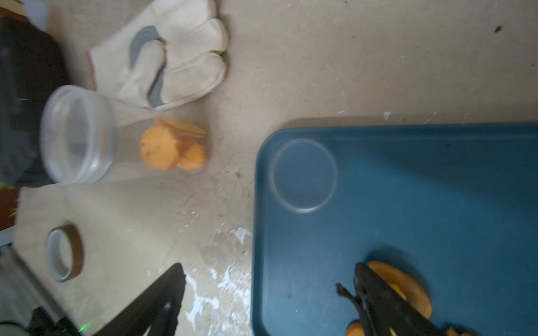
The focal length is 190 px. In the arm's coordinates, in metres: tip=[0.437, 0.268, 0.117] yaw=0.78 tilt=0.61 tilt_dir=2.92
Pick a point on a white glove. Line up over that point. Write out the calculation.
White glove: at (169, 63)
Spot straight below the gripper: (303, 226)
Gap right in the image: about -0.169 m
Gap up in the image: about 0.179 m
Image right, in the arm's axes = (cos(yaw), sin(yaw)) = (cos(0.78), sin(0.78)) = (0.711, 0.703)
Image up, in the arm's axes = (-sin(yaw), cos(yaw)) = (-0.703, 0.711)
Move = gap right * image right + gap up * image up = -0.169 * (0.711, 0.703) + 0.179 * (-0.703, 0.711) = (-0.246, 0.008) m
New position = tip + move = (0.437, 0.268) + (-0.246, 0.008) = (0.191, 0.276) m
Distance to move = sqrt((-0.246)^2 + 0.008^2) = 0.246 m
Lined up already (within 0.02 m)? 0.246 >= 0.02, so no
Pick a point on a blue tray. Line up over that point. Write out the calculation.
Blue tray: at (436, 189)
Spot straight below the gripper: (303, 226)
Gap right in the image: about 0.105 m
Gap up in the image: about 0.037 m
Image right, in the arm's axes = (cos(yaw), sin(yaw)) = (cos(0.78), sin(0.78)) = (0.711, 0.703)
Image up, in the arm's axes = (-sin(yaw), cos(yaw)) = (-0.703, 0.711)
Move = gap right * image right + gap up * image up = 0.105 * (0.711, 0.703) + 0.037 * (-0.703, 0.711) = (0.049, 0.100) m
New position = tip + move = (0.437, 0.268) + (0.049, 0.100) = (0.486, 0.368) m
Distance to move = sqrt(0.049^2 + 0.100^2) = 0.111 m
Lined up already (within 0.02 m)? 0.111 >= 0.02, so no
